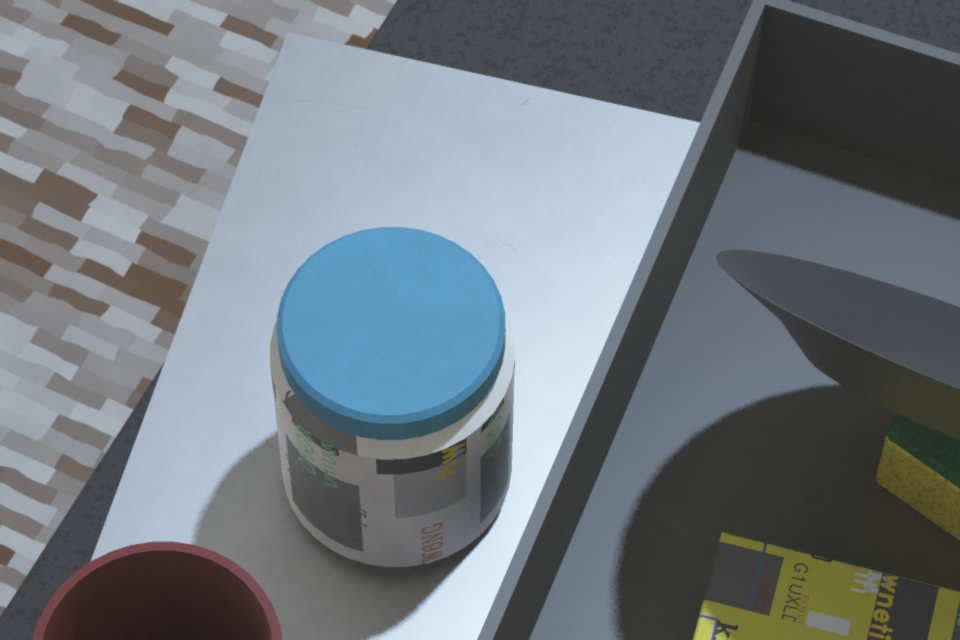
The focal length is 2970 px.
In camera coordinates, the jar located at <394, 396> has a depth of 94.6cm.
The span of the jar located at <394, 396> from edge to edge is 7.8cm.
